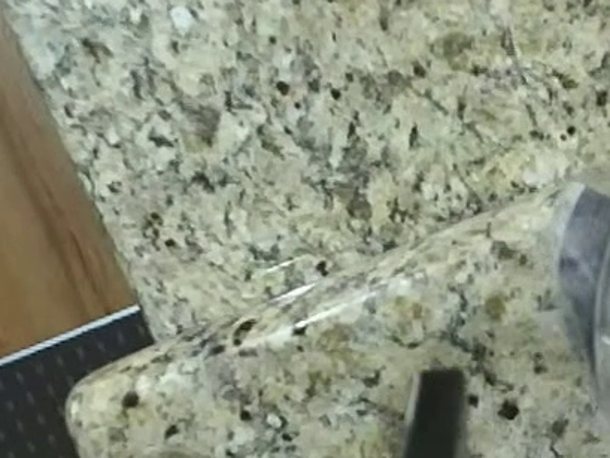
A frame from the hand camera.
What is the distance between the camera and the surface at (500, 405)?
I'd estimate 34.6 cm.
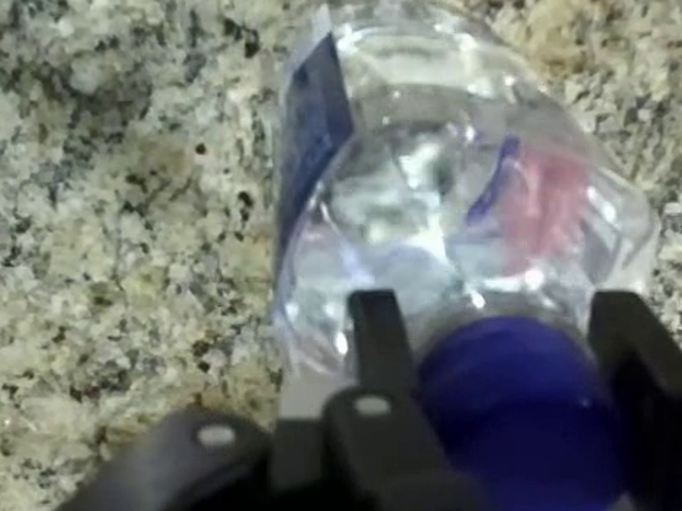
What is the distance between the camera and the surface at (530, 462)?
I'd estimate 14.4 cm.
